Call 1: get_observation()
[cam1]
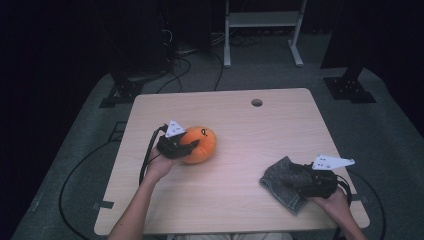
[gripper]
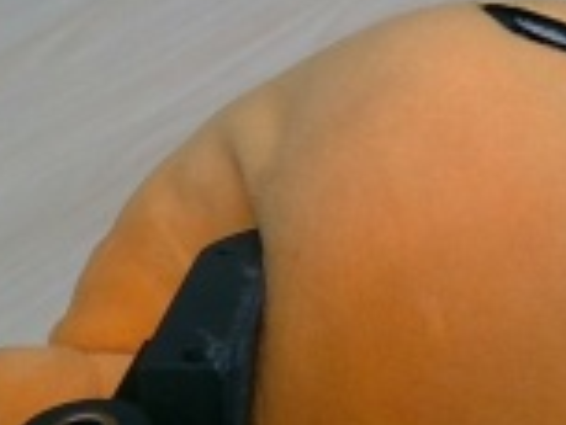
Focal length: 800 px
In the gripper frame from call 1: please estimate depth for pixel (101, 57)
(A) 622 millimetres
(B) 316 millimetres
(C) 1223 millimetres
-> (B)
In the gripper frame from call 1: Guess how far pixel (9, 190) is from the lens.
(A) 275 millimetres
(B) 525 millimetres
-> (A)
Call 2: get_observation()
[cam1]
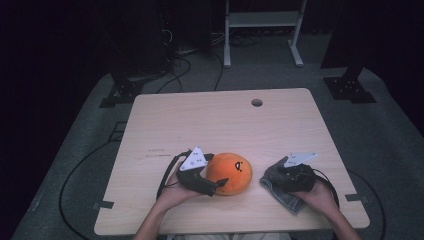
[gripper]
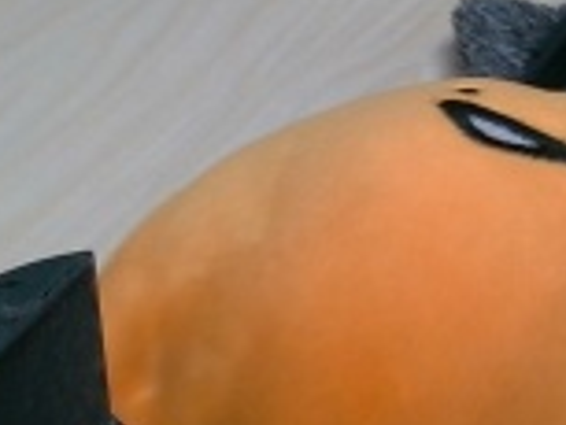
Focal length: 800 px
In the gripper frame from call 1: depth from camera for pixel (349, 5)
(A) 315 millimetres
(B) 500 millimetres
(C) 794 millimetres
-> (A)
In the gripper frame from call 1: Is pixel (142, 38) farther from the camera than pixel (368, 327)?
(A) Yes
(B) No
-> (A)
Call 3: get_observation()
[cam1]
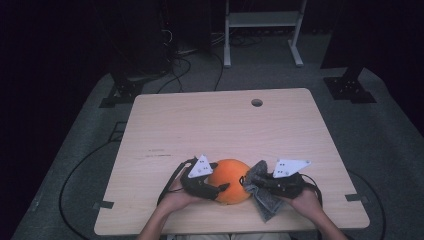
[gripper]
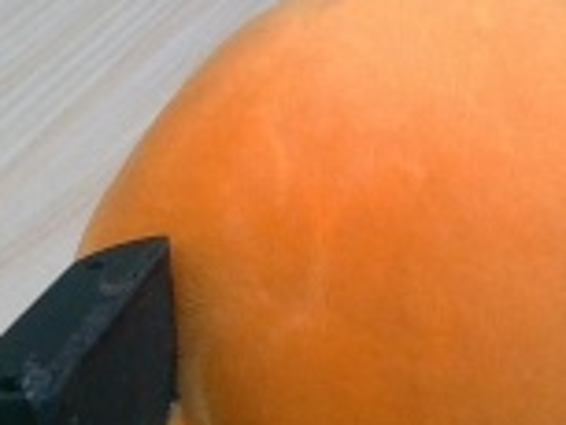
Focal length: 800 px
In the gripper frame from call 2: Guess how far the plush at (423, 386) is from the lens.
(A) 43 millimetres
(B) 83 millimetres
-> (B)
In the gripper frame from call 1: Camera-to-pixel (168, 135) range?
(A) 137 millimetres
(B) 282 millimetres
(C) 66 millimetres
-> (B)
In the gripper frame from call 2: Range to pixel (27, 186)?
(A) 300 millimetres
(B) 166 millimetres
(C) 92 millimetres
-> (A)
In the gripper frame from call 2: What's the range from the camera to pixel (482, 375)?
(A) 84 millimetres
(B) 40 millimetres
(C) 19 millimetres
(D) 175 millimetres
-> (A)
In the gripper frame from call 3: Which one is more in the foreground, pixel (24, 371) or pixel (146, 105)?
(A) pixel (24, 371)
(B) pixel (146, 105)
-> (A)
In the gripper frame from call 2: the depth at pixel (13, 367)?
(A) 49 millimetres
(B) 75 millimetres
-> (B)
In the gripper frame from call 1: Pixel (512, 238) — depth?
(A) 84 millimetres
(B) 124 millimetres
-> (A)
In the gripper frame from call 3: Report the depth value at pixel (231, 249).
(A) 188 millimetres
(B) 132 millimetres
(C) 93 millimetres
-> (C)
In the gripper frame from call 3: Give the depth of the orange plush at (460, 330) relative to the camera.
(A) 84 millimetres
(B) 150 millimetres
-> (A)
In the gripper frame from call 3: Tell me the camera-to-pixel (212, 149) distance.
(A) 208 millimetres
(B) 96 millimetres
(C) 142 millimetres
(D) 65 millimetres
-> (B)
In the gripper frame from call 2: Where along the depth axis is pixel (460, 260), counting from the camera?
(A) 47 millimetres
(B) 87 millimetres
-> (B)
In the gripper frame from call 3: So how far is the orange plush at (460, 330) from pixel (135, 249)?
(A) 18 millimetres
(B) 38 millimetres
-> (B)
